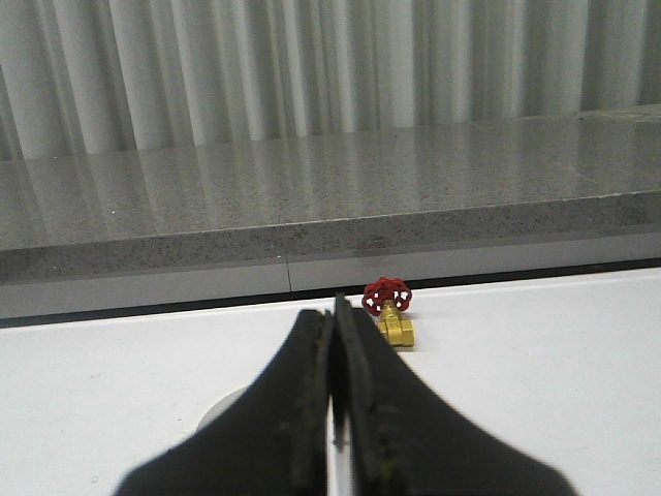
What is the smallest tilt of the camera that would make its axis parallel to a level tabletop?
Roughly 22 degrees.
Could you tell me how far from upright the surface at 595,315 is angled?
Roughly 90 degrees.
